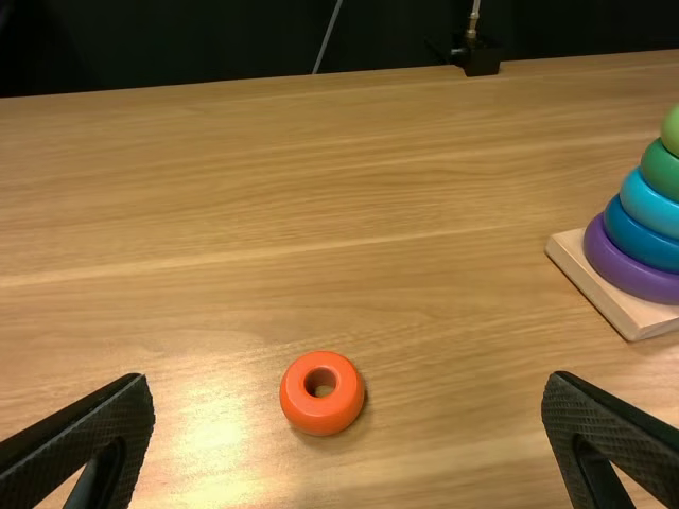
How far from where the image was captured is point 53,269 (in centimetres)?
30.2

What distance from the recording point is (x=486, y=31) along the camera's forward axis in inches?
23.66

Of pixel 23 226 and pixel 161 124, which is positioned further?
pixel 161 124

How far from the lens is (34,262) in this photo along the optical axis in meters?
0.308

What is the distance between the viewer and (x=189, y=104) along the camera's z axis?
0.507 meters

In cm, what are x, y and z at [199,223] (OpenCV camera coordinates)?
(-11.7, -2.4, 33.8)

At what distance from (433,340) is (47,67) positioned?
0.644 metres

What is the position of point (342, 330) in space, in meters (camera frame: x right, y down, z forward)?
(-0.001, 0.048, 0.258)

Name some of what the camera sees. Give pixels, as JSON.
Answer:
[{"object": "orange ring", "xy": [298, 408]}, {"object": "purple ring", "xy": [626, 266]}]

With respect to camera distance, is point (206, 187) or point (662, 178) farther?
point (206, 187)

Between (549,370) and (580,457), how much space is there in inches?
7.25

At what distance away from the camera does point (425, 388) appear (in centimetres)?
22.8

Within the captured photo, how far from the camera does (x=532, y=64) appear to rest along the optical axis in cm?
58.3

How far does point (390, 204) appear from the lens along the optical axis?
35.2 centimetres

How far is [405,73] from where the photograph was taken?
0.566m

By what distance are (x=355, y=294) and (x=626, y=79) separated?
517 millimetres

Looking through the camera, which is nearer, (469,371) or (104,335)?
(469,371)

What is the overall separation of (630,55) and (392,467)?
27.06 inches
